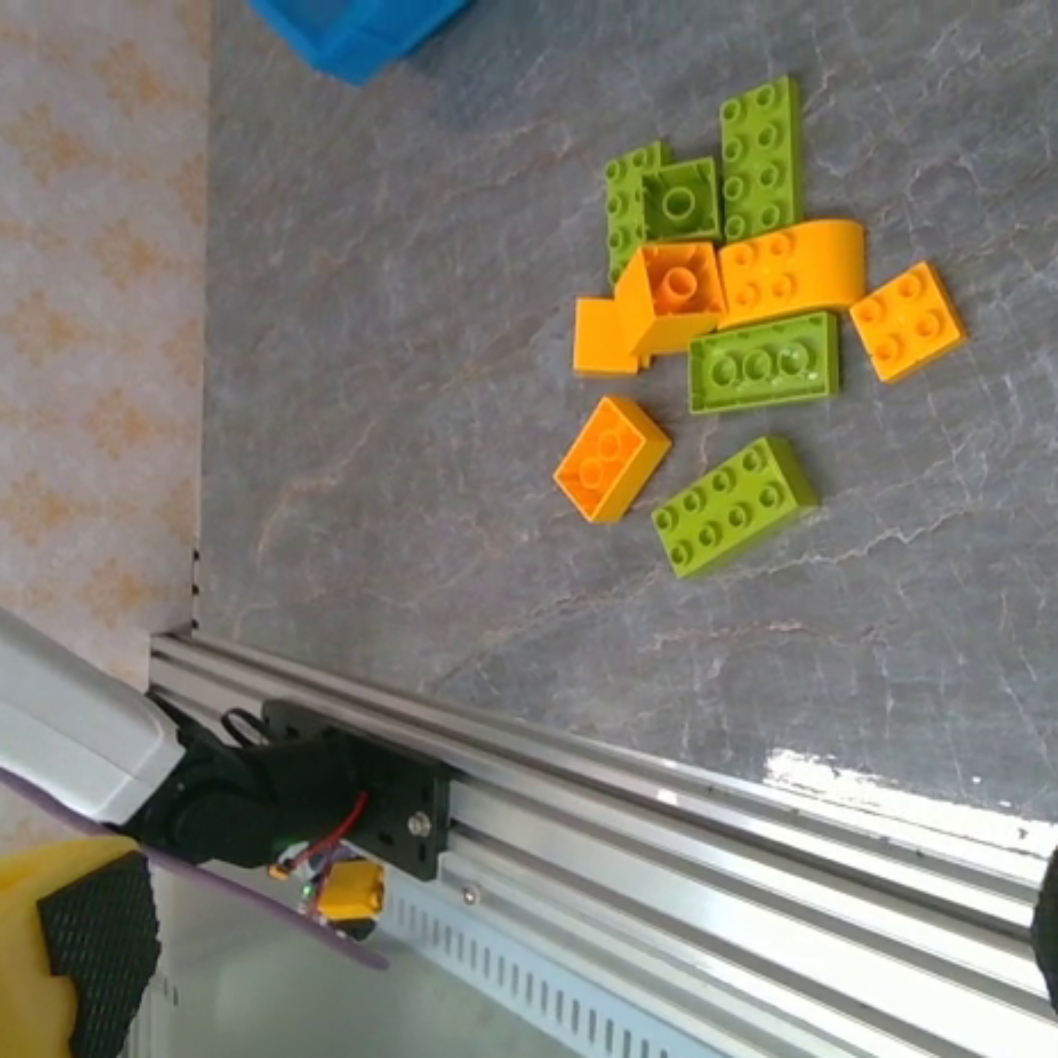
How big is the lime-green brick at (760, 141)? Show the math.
True size: about 5.9 cm
Endpoints: (759, 88), (764, 232)
Apparent size = sqrt((764 - 759)^2 + (232 - 88)^2) = 144 px
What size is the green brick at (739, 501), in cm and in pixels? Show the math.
True size: about 6.7 cm
Endpoints: (662, 546), (799, 467)
Apparent size = sqrt((799 - 662)^2 + (546 - 467)^2) = 158 px
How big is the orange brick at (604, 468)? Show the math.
True size: about 5.3 cm
Endpoints: (579, 508), (643, 411)
Apparent size = sqrt((643 - 579)^2 + (508 - 411)^2) = 116 px
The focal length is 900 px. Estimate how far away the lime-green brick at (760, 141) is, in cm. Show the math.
Depth = focal length * true size / apparent size = 900 * 5.9 / 144 = 36.9 cm
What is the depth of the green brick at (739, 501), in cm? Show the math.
Depth = focal length * true size / apparent size = 900 * 6.7 / 158 = 38.2 cm
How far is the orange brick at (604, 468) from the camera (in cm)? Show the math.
Depth = focal length * true size / apparent size = 900 * 5.3 / 116 = 41.1 cm
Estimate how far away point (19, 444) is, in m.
0.697
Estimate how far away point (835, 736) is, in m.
0.348
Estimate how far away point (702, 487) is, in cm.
36.6
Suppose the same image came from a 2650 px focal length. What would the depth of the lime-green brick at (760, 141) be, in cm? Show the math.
Depth = focal length * true size / apparent size = 2650 * 5.9 / 144 = 108.6 cm
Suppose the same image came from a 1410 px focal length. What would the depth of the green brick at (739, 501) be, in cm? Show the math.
Depth = focal length * true size / apparent size = 1410 * 6.7 / 158 = 59.8 cm
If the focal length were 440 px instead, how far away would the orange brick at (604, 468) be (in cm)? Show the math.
Depth = focal length * true size / apparent size = 440 * 5.3 / 116 = 20.1 cm
